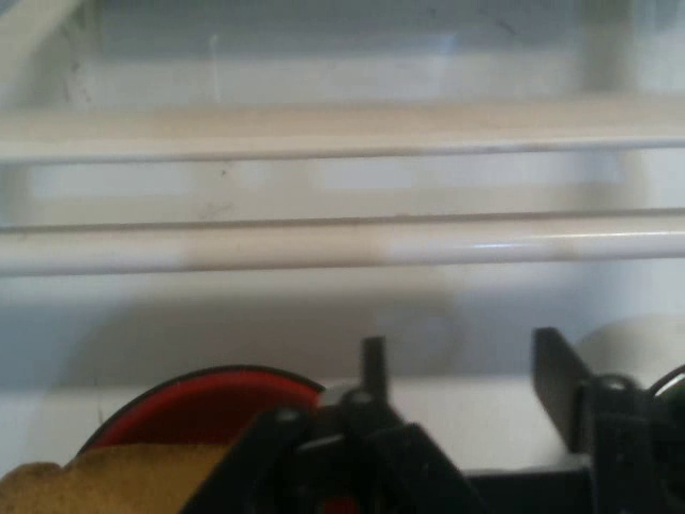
the red bowl at [204, 407]–the spot at pixel [4, 257] distance: 0.108 m.
pixel of the toast: [108, 475]
proximity winner the spot at pixel [431, 90] vs the spot at pixel [428, 259]: The spot at pixel [428, 259].
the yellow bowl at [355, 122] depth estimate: Not visible.
